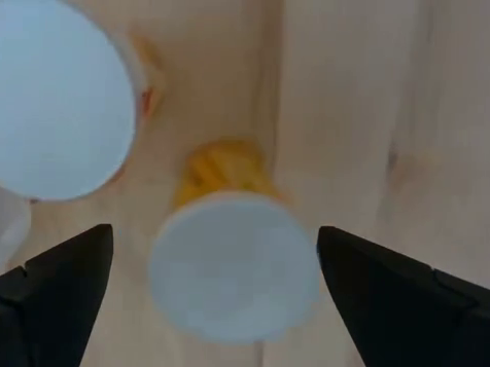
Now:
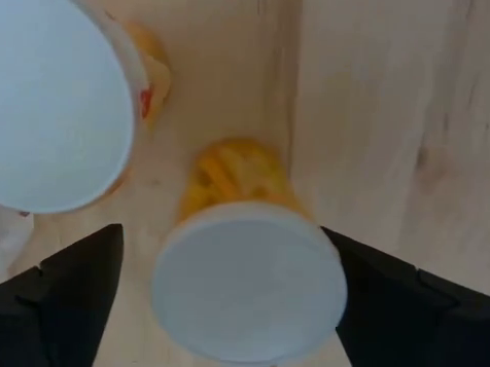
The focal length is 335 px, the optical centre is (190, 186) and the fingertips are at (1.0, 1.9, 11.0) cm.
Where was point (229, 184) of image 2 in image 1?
[218, 182]
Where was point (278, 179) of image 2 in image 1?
[263, 177]
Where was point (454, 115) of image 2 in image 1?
[420, 120]
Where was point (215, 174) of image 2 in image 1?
[206, 173]
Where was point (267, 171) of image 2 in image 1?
[253, 169]
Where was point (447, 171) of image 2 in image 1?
[415, 171]
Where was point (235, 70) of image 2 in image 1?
[225, 77]
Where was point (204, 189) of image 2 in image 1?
[195, 186]
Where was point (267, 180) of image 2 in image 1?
[253, 177]
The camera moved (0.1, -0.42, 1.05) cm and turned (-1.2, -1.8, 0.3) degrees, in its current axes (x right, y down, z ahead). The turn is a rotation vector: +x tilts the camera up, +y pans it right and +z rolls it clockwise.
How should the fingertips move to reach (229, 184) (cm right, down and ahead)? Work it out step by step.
Match in image 1: (218, 182)
Lens distortion: small
Without the rotation = (218, 182) rotated by (1.2, 1.8, -0.3) degrees = (229, 175)
Parallax in y = 175 − 184 = -9 px, too small to triangulate
Depth ≈ 11.6 cm
Right of the camera = (x − centre x) × depth / focal length = (229 − 190) × 11.6 / 335 = 1.4 cm
Down from the camera = (y − centre y) × depth / focal length = (184 − 186) × 11.6 / 335 = -0.1 cm
Offset = (right, down, depth) − fingertips = (1.4, -0.1, 11.6) − (1.0, 1.9, 11.0) = (0.4, -2.0, 0.6) cm
Between the fingers? maybe
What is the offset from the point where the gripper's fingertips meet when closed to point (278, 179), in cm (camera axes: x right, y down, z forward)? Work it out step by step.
Match in image 1: (263, 177)
Lens distortion: small, but there's too little parallax to triangulate reliably
Depth ≈ 12.3 cm
Right of the camera = (x − centre x) × depth / focal length = (278 − 190) × 12.3 / 335 = 3.2 cm
Down from the camera = (y − centre y) × depth / focal length = (179 − 186) × 12.3 / 335 = -0.3 cm
Offset = (right, down, depth) − fingertips = (3.2, -0.3, 12.3) − (1.0, 1.9, 11.0) = (2.2, -2.2, 1.3) cm
Between the fingers? no
